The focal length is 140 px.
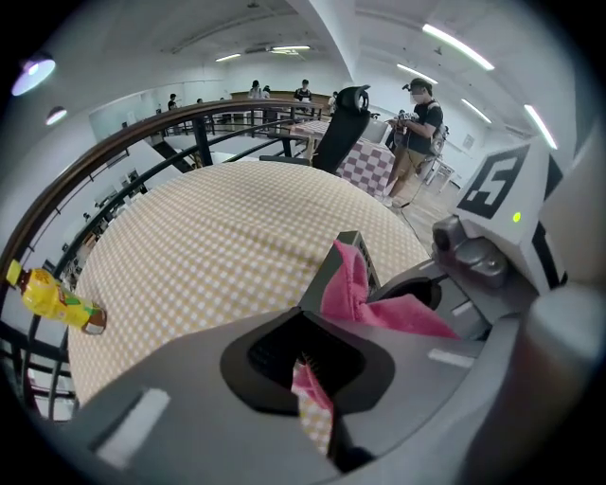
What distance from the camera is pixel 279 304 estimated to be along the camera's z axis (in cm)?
22.0

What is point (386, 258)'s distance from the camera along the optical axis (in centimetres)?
30.9

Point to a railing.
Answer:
(143, 134)

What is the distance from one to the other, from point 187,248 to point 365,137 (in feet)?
6.111

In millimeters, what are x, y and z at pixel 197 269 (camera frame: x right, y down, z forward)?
(-206, 58, 237)

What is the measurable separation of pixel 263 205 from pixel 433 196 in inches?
186.96

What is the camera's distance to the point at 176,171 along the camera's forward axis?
2552 mm

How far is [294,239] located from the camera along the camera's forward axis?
301 mm

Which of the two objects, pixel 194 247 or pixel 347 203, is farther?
pixel 347 203

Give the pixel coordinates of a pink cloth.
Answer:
[379,308]

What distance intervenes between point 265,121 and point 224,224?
4091mm

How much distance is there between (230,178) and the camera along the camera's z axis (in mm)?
423

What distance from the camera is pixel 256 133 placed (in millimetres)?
3078

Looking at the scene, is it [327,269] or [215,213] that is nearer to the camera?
[327,269]

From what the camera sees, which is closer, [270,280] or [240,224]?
[270,280]

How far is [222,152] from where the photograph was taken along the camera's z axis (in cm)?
362.1

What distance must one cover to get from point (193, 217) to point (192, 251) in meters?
0.110

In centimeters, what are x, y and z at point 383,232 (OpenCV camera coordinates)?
(21.7, -2.0, 36.2)

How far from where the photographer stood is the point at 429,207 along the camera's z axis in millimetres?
2614

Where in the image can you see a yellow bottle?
(57, 298)
